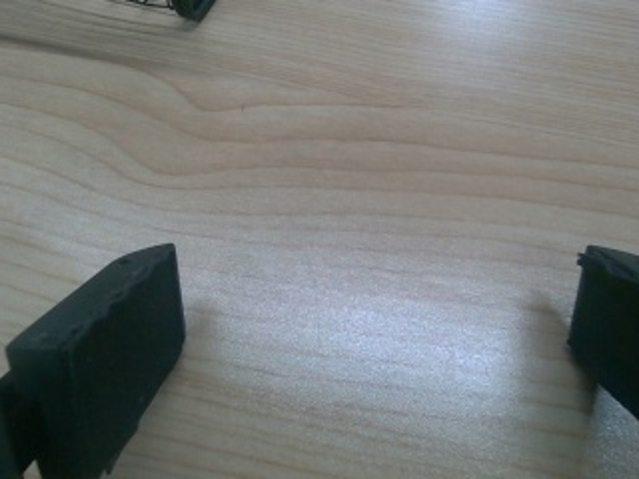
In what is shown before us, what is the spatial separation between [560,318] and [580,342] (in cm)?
1.5

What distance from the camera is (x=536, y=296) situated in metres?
0.104

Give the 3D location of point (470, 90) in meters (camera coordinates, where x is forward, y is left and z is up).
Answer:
(0.135, -0.048, 0.047)

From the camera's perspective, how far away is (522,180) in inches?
4.70

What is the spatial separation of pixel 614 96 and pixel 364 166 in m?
0.085

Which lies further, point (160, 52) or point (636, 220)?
point (160, 52)

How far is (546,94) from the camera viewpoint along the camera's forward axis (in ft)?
0.438

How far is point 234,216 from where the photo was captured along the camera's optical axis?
117mm

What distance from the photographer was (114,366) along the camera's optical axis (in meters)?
0.067

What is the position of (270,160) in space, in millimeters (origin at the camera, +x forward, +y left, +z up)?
(125, 14, 23)

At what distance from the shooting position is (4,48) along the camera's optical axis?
14.9cm

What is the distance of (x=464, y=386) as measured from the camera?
0.313 feet

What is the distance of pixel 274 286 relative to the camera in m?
0.107

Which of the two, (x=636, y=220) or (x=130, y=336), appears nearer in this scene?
(x=130, y=336)

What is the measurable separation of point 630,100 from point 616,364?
9.8cm

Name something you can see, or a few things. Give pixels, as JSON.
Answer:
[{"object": "basket", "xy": [186, 10]}]

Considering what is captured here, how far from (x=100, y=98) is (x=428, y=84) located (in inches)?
4.06

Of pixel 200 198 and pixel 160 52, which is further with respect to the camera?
pixel 160 52
